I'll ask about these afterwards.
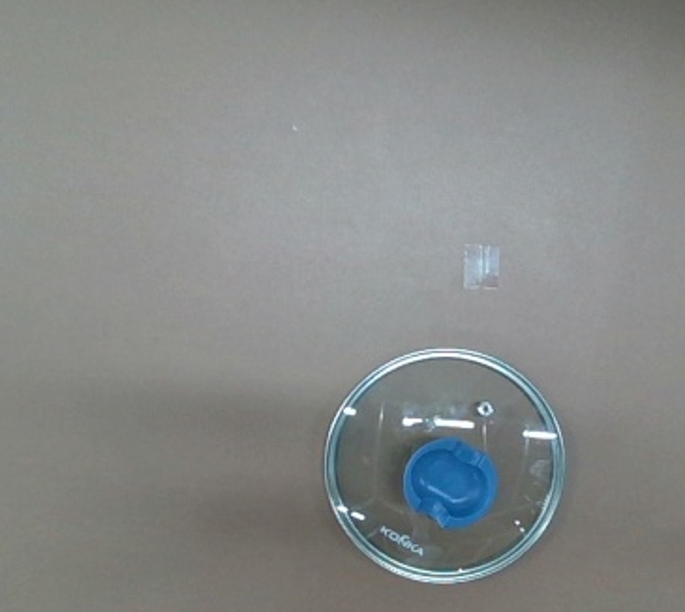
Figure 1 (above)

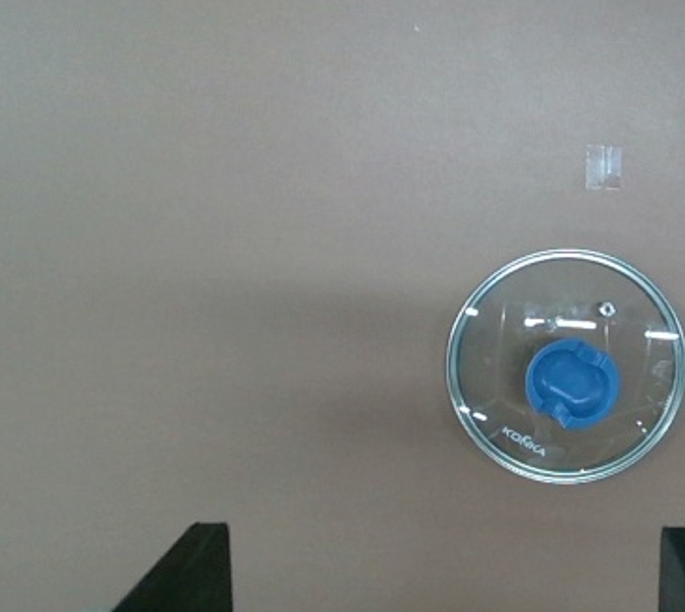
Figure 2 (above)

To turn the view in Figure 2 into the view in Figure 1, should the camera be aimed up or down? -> up
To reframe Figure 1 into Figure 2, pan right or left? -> left
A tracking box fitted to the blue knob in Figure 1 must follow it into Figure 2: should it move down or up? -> up
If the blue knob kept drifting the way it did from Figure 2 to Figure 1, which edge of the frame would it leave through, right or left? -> left
